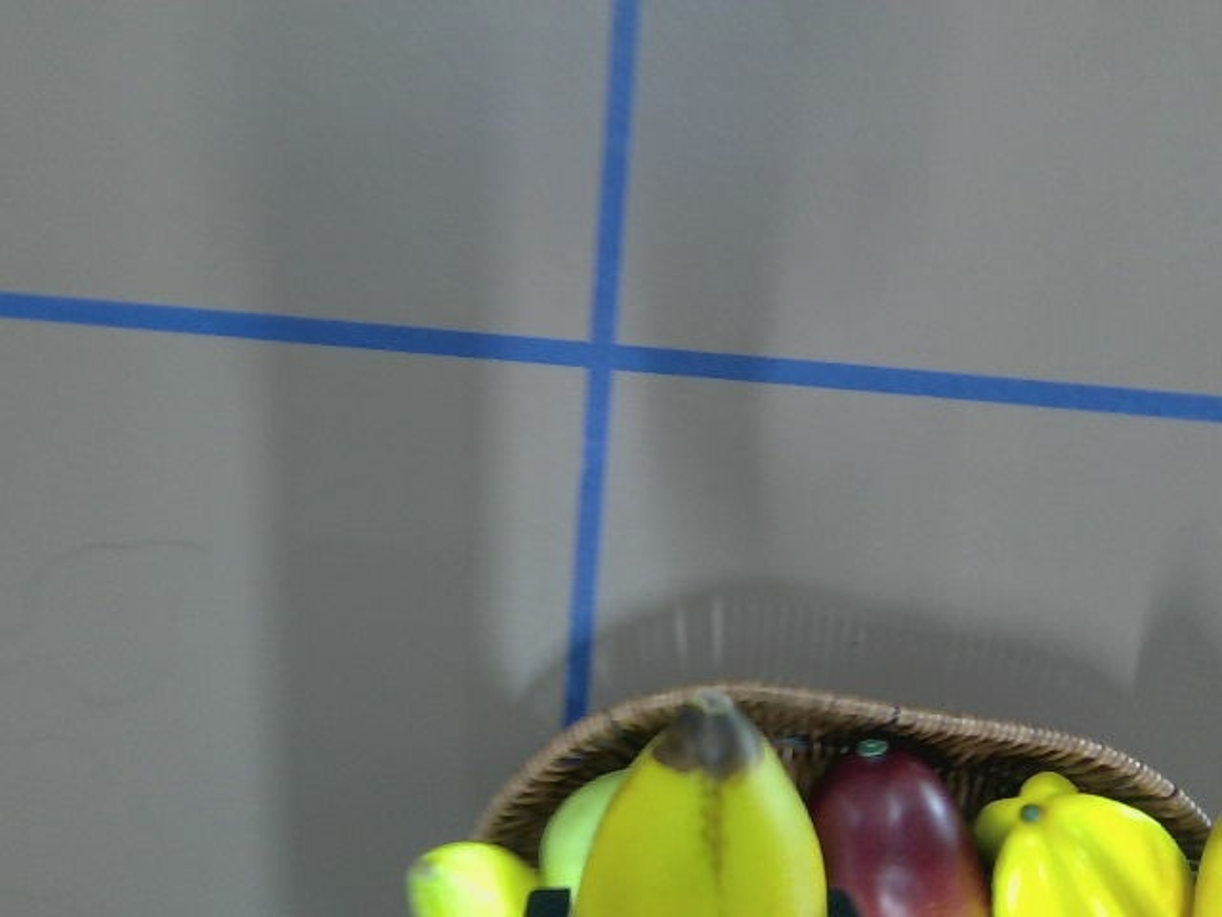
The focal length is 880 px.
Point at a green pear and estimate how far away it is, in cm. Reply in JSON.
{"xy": [464, 877], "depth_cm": 30.6}
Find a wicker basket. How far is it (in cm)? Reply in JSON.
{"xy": [986, 755], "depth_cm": 33.6}
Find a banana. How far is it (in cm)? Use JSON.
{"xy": [707, 831], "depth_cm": 11.8}
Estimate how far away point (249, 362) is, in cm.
35.0
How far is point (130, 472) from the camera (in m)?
0.358
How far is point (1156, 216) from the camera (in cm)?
33.4
